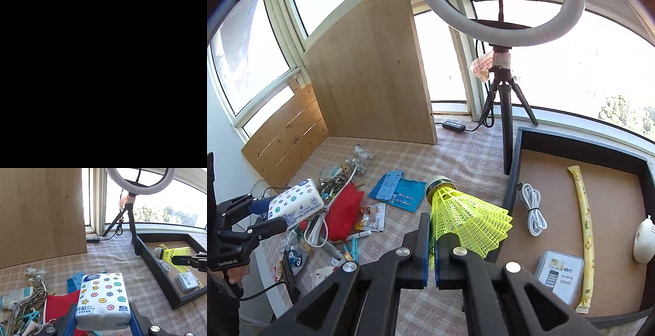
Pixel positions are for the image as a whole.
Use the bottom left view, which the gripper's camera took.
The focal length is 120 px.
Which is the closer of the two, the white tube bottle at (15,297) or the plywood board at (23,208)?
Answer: white tube bottle
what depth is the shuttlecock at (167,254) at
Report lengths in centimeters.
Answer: 23.0
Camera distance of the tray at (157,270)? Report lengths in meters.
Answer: 0.344
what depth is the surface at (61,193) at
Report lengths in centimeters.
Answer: 33.3
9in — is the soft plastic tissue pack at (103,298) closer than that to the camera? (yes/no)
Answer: Yes.
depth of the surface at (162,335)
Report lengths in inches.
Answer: 2.2
